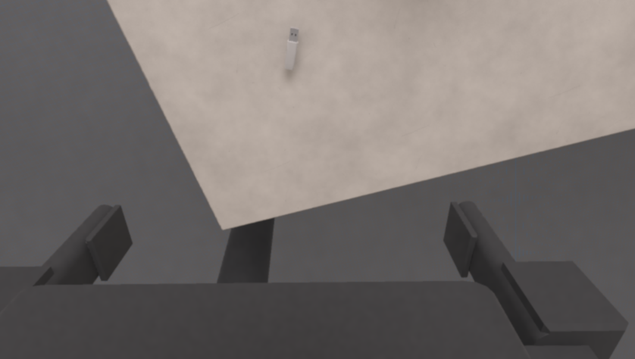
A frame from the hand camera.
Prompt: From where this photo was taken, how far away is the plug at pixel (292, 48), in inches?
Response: roughly 14.0 in

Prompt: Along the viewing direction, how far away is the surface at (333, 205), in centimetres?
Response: roughly 153.2 cm

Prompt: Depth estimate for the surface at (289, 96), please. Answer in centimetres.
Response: roughly 39.2 cm

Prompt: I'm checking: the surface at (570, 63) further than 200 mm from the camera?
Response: yes

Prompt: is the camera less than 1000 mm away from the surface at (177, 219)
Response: no

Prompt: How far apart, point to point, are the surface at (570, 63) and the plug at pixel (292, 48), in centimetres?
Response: roughly 29.2 cm

